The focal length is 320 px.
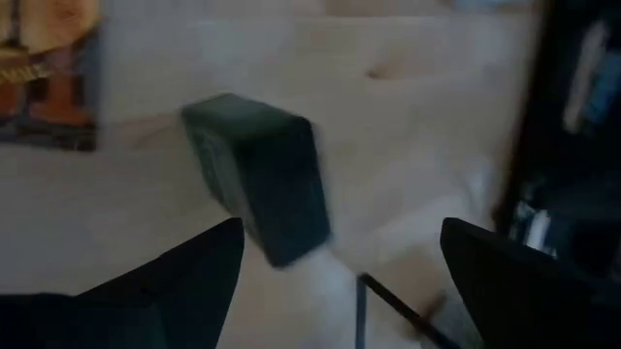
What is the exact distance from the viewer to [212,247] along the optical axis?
79mm

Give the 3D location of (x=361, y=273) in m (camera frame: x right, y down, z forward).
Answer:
(0.046, 0.093, 0.296)

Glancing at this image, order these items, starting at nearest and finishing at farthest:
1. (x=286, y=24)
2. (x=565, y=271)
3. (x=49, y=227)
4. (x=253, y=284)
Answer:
(x=565, y=271) < (x=49, y=227) < (x=286, y=24) < (x=253, y=284)

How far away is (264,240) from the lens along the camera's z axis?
123mm

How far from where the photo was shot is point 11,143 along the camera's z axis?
0.13m

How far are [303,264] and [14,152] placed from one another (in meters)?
0.18

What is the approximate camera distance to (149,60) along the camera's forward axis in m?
0.15

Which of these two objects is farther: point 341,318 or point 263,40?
point 341,318

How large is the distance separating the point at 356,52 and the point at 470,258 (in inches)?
6.41

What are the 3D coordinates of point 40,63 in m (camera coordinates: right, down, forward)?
(-0.108, -0.045, 0.125)

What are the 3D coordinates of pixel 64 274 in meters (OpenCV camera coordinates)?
(-0.125, 0.050, 0.157)

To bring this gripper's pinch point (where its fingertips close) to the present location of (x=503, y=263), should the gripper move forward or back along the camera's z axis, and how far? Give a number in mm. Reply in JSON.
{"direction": "back", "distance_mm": 33}

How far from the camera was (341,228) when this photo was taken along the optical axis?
10.23 inches

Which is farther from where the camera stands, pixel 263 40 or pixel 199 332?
pixel 263 40

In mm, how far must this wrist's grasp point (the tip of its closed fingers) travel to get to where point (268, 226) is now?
30

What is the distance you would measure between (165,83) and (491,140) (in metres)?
0.34

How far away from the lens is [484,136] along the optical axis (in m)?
0.34

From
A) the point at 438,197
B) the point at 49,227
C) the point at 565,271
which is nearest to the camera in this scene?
the point at 565,271

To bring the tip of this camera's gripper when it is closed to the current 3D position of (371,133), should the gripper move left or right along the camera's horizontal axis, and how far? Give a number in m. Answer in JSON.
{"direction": "right", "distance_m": 0.035}

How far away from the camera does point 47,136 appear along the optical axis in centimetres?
13.5

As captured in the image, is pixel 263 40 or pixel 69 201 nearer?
pixel 69 201

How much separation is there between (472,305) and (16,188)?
0.600ft

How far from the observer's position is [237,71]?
0.17 meters

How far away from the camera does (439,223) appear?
348 mm

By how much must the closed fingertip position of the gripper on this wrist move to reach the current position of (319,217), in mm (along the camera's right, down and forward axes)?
(-7, -1, 22)

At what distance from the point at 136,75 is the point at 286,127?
0.09 metres
